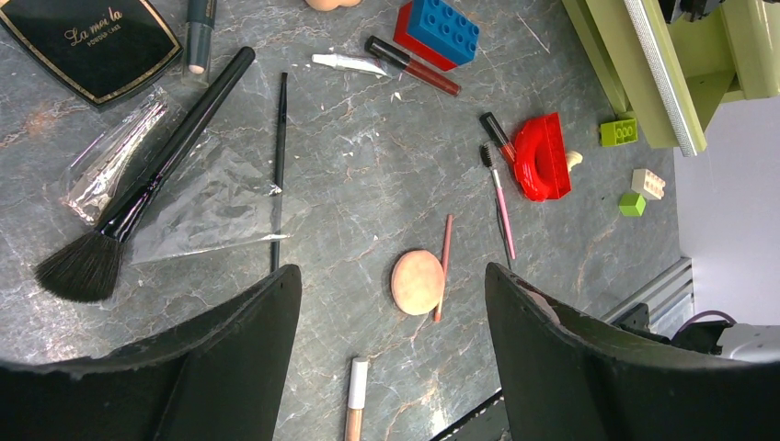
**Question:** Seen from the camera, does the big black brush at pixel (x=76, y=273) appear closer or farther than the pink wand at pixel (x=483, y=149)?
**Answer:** closer

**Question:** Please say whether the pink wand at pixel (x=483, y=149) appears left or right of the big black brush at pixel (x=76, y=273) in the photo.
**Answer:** right

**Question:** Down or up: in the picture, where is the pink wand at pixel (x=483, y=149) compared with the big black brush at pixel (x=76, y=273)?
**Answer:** up

